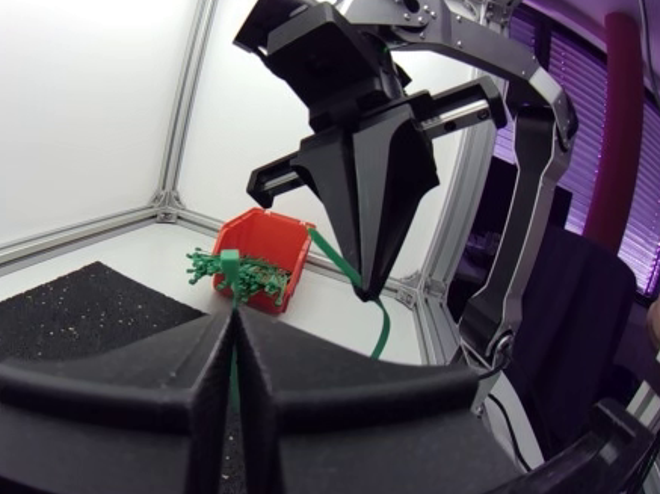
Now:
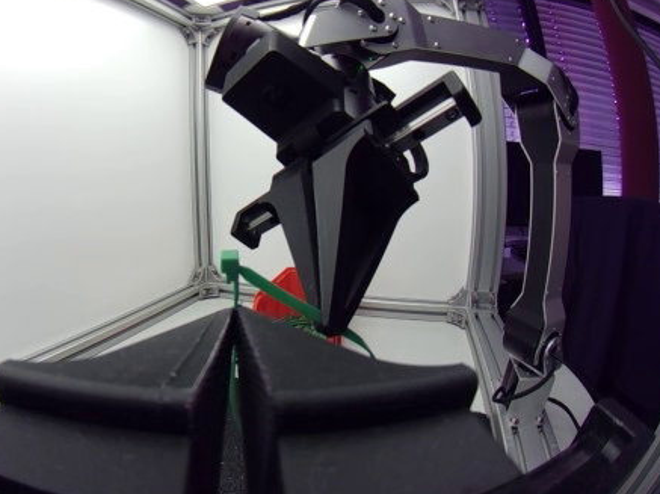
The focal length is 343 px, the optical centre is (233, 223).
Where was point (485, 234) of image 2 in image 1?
[451, 227]
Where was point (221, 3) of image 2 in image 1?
out of view
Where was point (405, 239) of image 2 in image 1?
hidden
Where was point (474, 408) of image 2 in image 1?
hidden
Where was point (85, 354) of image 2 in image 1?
[29, 262]
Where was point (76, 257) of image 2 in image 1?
[43, 156]
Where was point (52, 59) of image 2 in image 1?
out of view
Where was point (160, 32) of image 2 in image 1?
out of view
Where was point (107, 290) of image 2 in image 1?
[67, 197]
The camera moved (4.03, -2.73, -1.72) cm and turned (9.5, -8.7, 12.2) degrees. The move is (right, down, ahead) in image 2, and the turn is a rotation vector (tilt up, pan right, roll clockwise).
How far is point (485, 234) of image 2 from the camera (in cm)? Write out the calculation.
Match in image 1: (451, 227)
Lens distortion: too large to triangulate
Estimated depth ≈ 58.7 cm
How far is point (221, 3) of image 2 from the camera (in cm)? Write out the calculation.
Match in image 1: out of view, so can't triangulate
Estimated depth ≈ 77.0 cm
